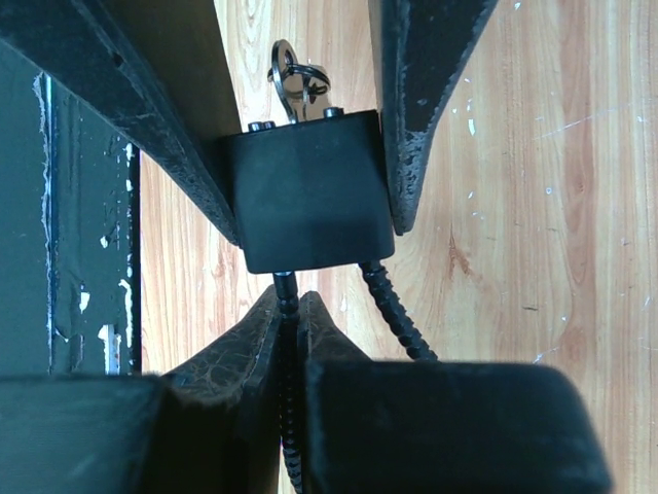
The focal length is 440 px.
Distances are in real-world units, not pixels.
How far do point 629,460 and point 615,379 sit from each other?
0.139ft

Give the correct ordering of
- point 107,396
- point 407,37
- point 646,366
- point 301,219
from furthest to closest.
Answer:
point 646,366 > point 301,219 > point 407,37 > point 107,396

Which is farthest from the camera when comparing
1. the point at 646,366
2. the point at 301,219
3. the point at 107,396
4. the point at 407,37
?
the point at 646,366

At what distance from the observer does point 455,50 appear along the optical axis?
6.2cm

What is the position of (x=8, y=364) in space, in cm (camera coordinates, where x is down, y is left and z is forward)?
(8.6, 23.3, 30.9)

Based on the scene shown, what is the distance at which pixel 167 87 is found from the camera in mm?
68

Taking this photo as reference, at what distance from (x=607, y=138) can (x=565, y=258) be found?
6.7 cm

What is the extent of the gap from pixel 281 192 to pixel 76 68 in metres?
0.041

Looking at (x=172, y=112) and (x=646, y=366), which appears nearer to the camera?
(x=172, y=112)

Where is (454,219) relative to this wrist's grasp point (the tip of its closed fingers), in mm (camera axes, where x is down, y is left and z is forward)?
(-33, -83, 103)

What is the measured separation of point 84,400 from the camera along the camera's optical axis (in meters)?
0.033

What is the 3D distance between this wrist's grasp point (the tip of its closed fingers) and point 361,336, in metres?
0.123

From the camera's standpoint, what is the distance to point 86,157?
11.74 inches

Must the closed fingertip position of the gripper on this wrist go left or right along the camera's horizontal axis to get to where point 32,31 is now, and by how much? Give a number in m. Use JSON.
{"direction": "left", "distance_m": 0.026}

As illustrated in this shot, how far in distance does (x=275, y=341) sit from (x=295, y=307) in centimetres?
1.7

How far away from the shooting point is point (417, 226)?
0.840ft

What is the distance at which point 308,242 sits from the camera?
0.092m

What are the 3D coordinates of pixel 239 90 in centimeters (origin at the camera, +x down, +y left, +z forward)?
(-10.0, 5.7, 27.7)

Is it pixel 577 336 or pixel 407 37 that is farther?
pixel 577 336

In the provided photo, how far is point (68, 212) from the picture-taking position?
0.986 feet

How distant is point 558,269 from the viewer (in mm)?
242

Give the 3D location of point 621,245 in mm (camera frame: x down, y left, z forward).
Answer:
(-1, -153, 236)

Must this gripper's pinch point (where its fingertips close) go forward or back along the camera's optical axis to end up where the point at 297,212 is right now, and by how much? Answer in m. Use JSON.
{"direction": "back", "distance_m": 0.059}

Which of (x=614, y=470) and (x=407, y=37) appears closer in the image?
(x=407, y=37)

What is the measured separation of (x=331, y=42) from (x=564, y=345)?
218 mm

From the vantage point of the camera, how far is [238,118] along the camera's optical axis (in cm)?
11.1

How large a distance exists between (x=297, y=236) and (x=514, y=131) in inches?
7.82
